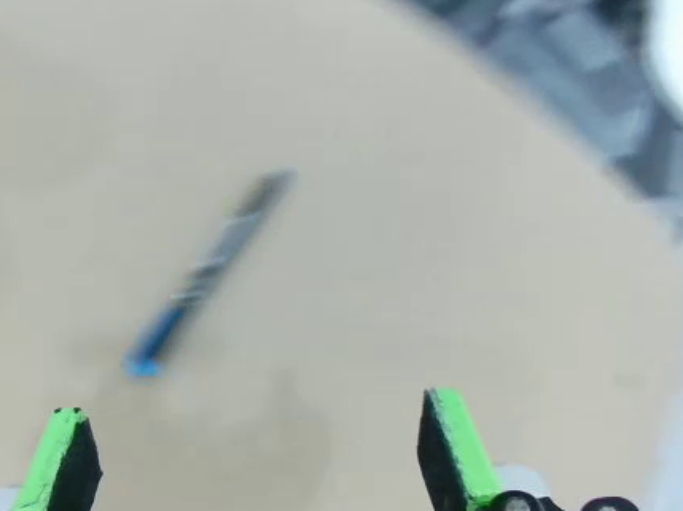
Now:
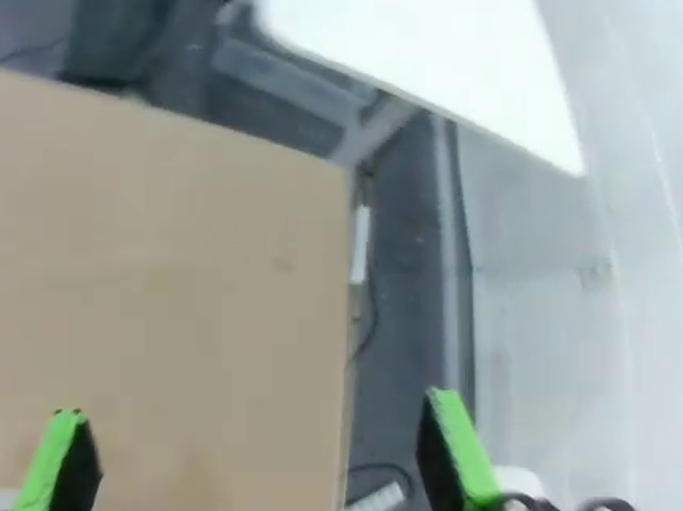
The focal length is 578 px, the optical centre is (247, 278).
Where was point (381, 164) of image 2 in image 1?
hidden
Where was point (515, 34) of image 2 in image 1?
out of view
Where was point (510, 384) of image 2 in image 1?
[660, 498]
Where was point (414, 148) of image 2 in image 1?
hidden
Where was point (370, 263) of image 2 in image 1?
hidden
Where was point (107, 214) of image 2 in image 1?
[466, 252]
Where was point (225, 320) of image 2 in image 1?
[558, 435]
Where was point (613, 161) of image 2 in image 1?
out of view
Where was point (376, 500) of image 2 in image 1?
out of view
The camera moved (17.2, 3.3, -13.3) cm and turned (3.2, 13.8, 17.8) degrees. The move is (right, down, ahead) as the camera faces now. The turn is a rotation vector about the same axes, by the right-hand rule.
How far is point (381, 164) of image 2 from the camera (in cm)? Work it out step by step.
Same point in image 1: hidden, so can't triangulate
Depth by eye ≈ 193.4 cm
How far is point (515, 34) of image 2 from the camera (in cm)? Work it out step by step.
Same point in image 1: out of view, so can't triangulate
Depth by eye ≈ 94.6 cm
